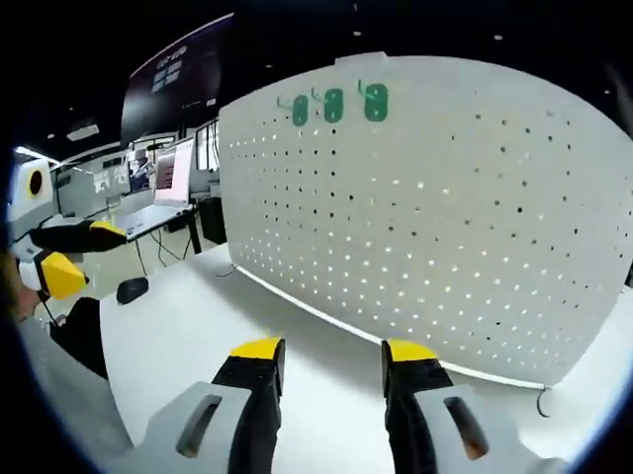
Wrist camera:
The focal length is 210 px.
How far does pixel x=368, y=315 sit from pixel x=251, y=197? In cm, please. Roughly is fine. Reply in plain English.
The estimated distance from pixel x=368, y=315 to pixel x=251, y=197 is 27 cm.
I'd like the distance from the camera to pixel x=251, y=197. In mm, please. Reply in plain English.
Relative to the camera, pixel x=251, y=197 sits at a depth of 342 mm.
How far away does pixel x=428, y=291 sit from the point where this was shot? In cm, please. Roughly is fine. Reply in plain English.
The estimated depth of pixel x=428, y=291 from the camera is 21 cm.
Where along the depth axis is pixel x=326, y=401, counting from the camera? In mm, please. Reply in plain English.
The range from the camera to pixel x=326, y=401 is 193 mm.
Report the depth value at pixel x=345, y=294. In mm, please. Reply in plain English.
From the lens, pixel x=345, y=294 is about 286 mm away.
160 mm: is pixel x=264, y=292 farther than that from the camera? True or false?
true
